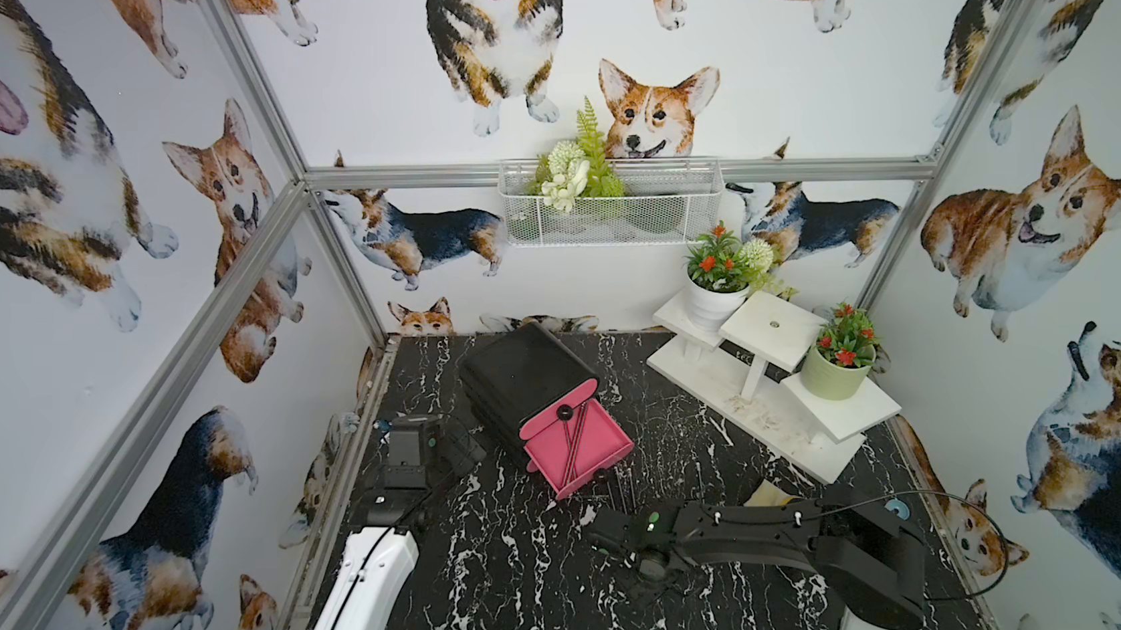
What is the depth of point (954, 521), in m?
0.96
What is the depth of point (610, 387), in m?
1.13
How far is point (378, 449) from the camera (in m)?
1.04
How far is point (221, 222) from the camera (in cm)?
74.3
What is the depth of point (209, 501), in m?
0.71
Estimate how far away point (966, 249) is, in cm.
91.3
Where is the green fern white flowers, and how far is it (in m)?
(567, 172), 0.811 m
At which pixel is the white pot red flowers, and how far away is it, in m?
(721, 271), 0.921 m
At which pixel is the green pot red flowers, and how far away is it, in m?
(837, 364), 0.833 m
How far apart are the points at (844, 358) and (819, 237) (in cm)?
39.2
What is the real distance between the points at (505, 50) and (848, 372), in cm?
77.2
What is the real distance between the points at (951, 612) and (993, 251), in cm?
61.4
